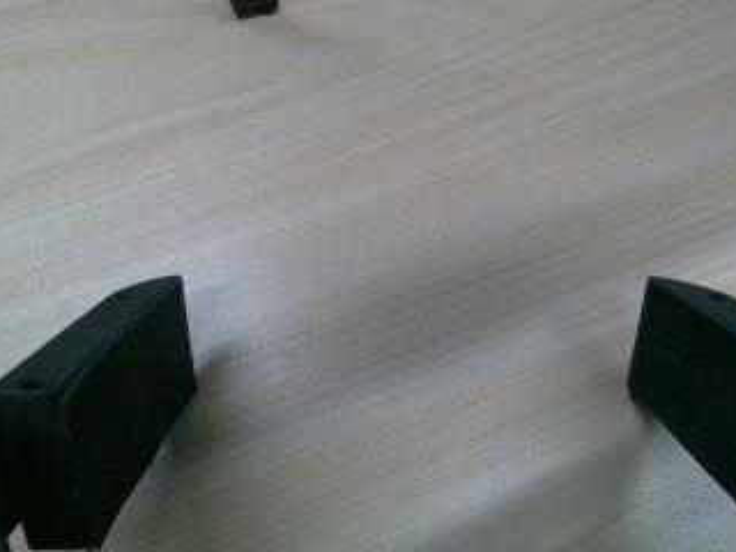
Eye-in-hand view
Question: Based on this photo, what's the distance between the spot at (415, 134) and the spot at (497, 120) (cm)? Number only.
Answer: 2.9

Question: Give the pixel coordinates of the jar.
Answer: no jar in this image

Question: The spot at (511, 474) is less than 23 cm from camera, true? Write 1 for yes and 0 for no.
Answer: 1

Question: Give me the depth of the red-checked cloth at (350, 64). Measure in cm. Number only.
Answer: no red-checked cloth visible

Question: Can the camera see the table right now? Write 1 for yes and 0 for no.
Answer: 1

